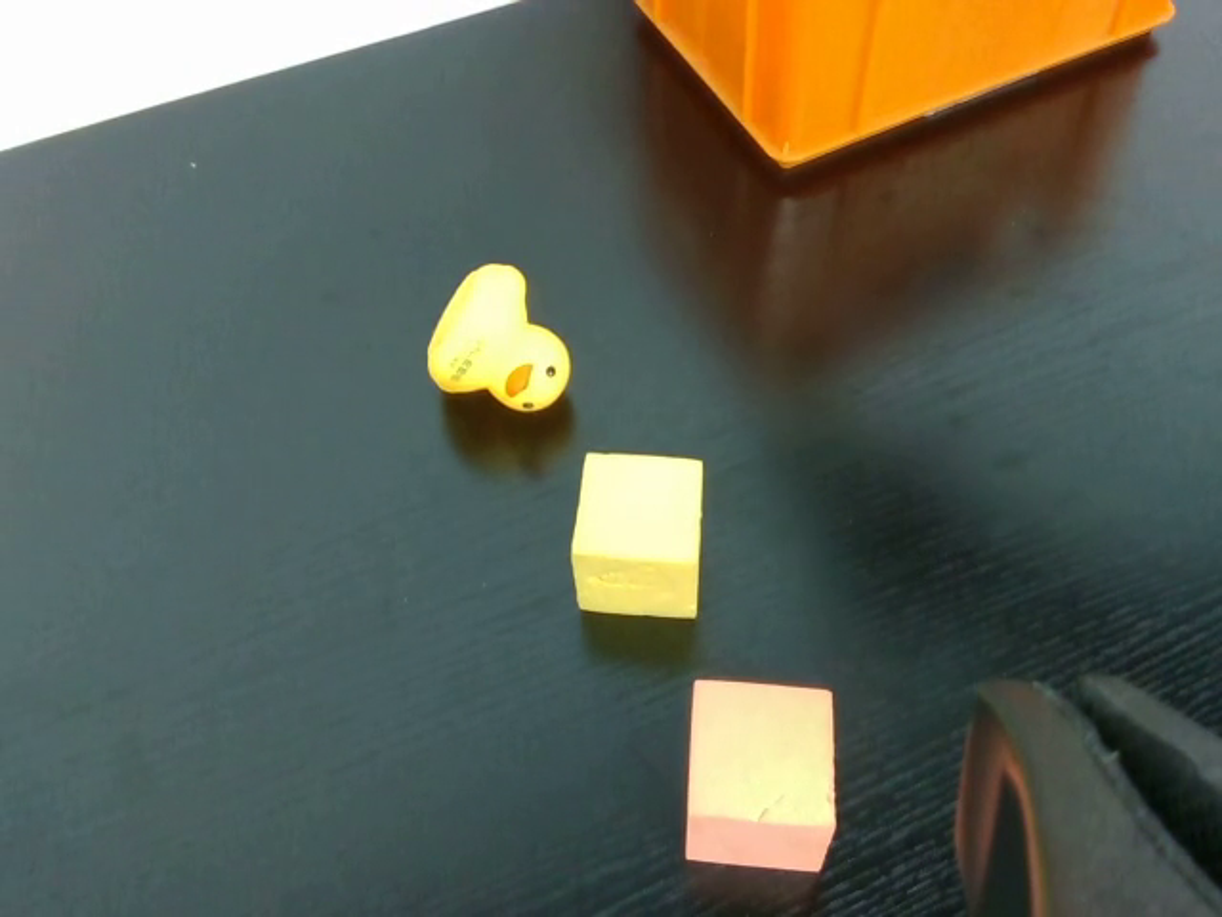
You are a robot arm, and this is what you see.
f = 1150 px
**Question:** Suppose the image is rotated so its right edge becomes the top edge. Would the red block seen at (764, 776) be below or above the yellow toy duck?
**Answer:** above

**Question:** Compared with the yellow toy duck, does the red block seen at (764, 776) have more room between it and the photo's bottom edge?
**Answer:** no

**Question:** If the arm was aimed at the red block seen at (764, 776) but stopped at the yellow toy duck, on which side of its target did it miss, right or left?
**Answer:** left

**Question:** If the picture loses rows of pixels from its bottom, does the yellow block seen at (636, 535) outlast the yellow toy duck?
**Answer:** no

